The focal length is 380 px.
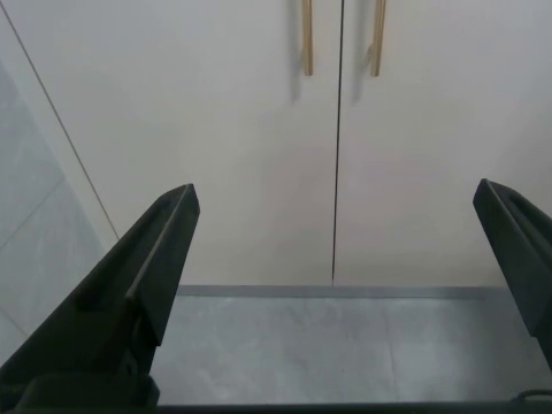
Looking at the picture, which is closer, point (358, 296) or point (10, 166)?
point (10, 166)

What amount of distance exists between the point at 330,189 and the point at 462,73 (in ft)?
0.84

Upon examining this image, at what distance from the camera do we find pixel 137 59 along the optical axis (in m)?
0.49

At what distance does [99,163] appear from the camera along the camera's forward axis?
24.57 inches

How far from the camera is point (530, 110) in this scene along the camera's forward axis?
0.48 meters

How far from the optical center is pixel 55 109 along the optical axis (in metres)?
0.56

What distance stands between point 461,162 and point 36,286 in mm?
670

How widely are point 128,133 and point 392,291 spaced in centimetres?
67.5

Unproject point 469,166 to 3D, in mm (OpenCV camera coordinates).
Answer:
(298, -63, 551)

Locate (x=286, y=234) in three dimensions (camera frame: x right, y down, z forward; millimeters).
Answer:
(22, 50, 695)

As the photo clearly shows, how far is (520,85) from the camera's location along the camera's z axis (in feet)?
1.51

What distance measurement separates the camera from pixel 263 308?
93.5 centimetres

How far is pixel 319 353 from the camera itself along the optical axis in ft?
2.71

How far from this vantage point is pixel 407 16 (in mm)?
420

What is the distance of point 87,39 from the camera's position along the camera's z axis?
48.5 centimetres

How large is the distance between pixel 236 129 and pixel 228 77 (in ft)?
0.26

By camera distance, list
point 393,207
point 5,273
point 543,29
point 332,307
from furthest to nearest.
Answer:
point 332,307 → point 393,207 → point 5,273 → point 543,29

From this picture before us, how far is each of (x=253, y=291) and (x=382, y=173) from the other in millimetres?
508

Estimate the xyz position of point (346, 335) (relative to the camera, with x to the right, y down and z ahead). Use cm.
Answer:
(16.4, 29.6, 85.1)

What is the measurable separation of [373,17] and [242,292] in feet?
2.35

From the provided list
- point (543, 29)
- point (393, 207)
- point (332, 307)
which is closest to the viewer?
point (543, 29)

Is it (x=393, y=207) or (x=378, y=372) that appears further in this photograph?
(x=378, y=372)
